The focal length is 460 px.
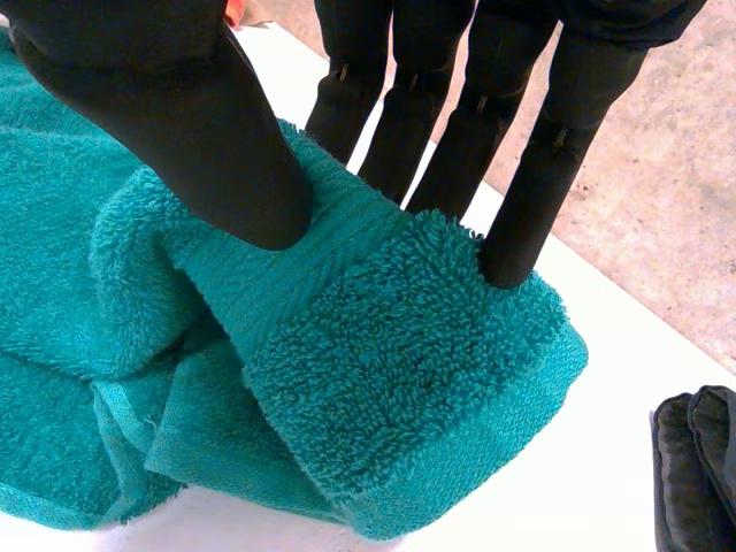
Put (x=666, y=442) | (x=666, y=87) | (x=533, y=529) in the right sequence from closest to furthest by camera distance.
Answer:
(x=533, y=529) < (x=666, y=442) < (x=666, y=87)

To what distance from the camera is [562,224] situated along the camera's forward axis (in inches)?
25.63

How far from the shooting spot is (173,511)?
0.184 metres

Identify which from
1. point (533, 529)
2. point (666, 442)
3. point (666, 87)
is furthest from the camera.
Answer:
point (666, 87)

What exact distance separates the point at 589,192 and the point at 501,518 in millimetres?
507

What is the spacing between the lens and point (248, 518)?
0.631 feet

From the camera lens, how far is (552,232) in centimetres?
66.1

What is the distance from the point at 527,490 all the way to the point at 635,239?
0.468 metres

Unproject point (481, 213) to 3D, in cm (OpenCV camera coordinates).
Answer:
(15.3, -7.7, 59.1)

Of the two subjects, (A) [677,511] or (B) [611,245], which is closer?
(A) [677,511]

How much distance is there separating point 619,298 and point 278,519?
552 millimetres

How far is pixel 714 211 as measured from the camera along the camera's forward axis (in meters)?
0.553

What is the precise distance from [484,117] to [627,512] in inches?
11.38

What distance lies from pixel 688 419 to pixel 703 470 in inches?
1.39

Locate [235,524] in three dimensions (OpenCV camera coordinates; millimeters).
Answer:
(-54, 106, 189)

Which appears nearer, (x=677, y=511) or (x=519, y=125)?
(x=677, y=511)

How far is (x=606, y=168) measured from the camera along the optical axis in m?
0.603

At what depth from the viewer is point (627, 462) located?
32.8cm

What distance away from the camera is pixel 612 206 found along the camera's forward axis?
2.006ft

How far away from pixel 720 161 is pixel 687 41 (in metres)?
0.145

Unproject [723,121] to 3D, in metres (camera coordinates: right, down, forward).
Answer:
(0.421, -0.177, 0.525)

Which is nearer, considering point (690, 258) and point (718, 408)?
point (718, 408)

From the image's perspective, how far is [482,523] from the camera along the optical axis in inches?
9.30
